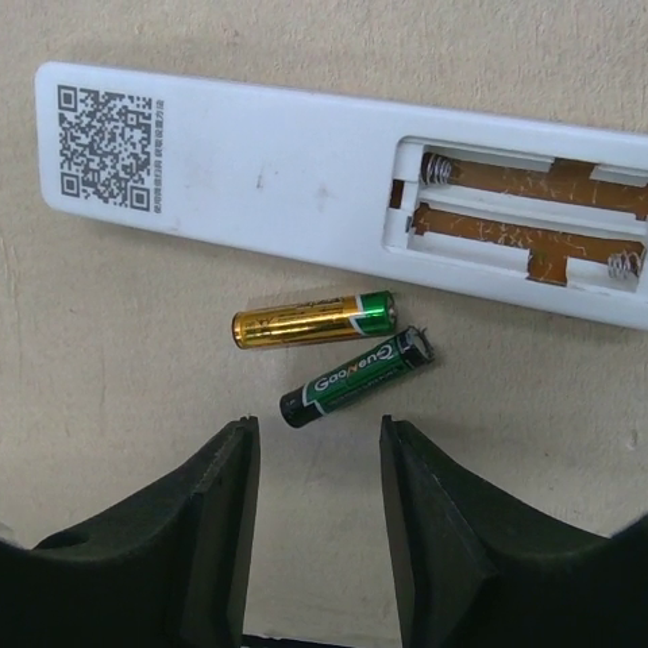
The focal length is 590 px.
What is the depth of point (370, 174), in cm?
11.9
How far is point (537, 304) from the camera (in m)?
0.120
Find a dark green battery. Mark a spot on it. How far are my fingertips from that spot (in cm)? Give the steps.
Where the fingertips would meet: pixel (320, 436), depth ≈ 14.8 cm
Dark green battery: pixel (402, 354), depth ≈ 14.3 cm
Forward = object depth - fingertip depth = 14.3 - 14.8 = -0.5 cm
Right of the fingertips ≈ 2.0 cm
Down from the fingertips ≈ -2.1 cm
Straight-line distance = √(forward² + right² + down²) = √((-0.5)² + 2.0² + (-2.1)²) = 2.9 cm
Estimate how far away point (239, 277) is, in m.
0.160
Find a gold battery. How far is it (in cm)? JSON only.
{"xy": [358, 316], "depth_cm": 14.3}
